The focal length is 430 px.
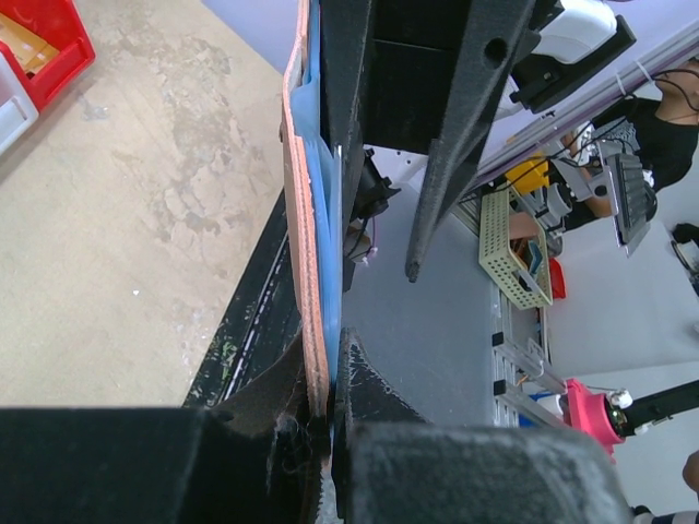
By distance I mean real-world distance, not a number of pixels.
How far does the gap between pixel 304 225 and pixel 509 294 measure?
3.393 feet

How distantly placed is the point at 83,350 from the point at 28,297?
0.067 metres

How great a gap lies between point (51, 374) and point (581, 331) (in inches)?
133.17

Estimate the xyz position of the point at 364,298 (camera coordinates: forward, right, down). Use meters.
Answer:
(0.687, 0.015, 0.053)

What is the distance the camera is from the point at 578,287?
334.2 cm

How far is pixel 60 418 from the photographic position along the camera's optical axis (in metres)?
0.033

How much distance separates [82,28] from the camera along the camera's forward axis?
469 mm

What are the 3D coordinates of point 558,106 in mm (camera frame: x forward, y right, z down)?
(788, 381, -298)

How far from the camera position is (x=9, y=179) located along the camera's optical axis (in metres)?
0.411

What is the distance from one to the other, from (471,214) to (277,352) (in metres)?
0.736

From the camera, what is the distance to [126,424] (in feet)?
0.107

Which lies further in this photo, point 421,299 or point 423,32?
point 421,299

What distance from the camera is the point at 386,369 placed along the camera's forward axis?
0.655m

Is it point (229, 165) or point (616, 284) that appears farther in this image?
point (616, 284)

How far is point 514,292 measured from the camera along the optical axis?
1.034 meters

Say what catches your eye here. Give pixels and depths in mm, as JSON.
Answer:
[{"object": "wallet", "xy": [307, 218], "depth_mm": 93}]

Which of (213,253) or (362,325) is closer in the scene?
(213,253)

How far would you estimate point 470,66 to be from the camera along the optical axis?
139mm
